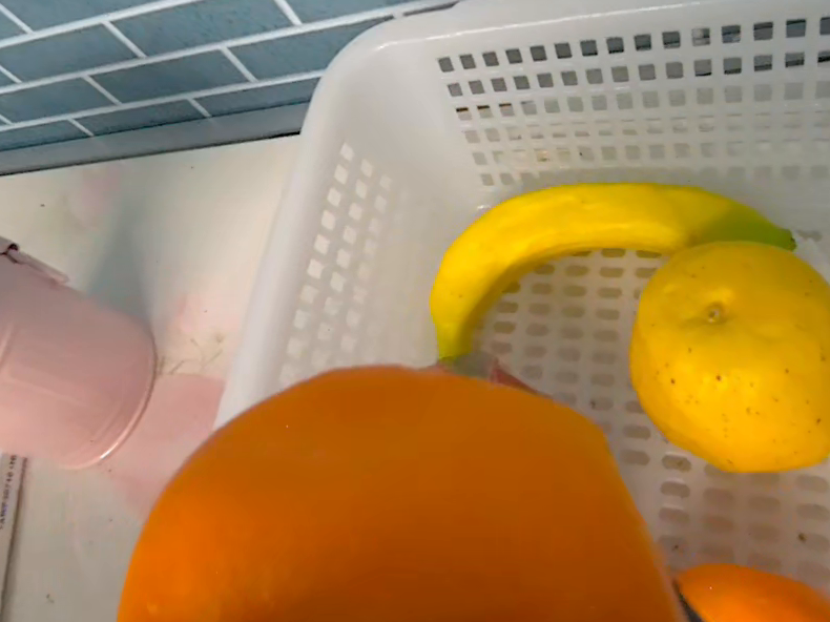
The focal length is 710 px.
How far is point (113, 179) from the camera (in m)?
0.517
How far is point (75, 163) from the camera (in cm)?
56.9
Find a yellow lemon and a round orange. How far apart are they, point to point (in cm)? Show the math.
Yellow lemon: pixel (745, 357), depth ≈ 22.7 cm
Round orange: pixel (391, 588), depth ≈ 6.5 cm
Offset across the image ≈ 11.1 cm
Depth offset = 22.7 - 6.5 = 16.2 cm
Total distance = √(offset across the image² + depth offset²) = √(11.1² + 16.2²) = 19.6 cm
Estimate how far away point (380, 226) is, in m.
0.325
